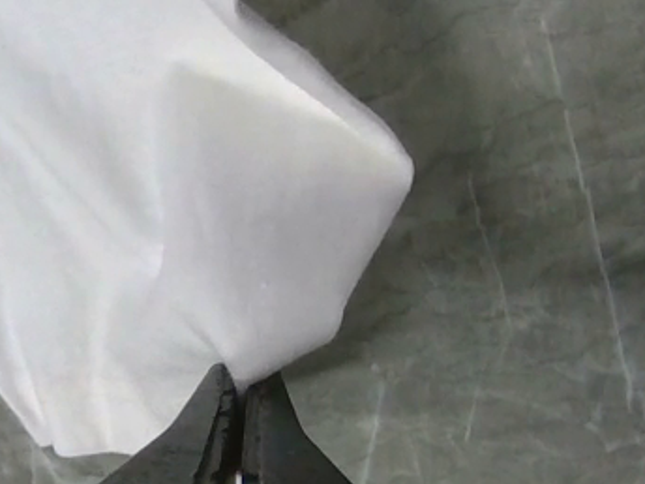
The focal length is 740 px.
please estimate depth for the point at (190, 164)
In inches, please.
About 7.0 inches
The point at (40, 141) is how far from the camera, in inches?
About 8.0 inches
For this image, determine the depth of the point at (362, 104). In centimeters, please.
About 16.6 centimeters
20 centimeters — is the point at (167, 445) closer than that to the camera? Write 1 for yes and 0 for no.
1
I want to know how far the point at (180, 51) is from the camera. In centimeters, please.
About 17.3 centimeters
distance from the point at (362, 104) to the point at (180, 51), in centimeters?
About 4.5 centimeters
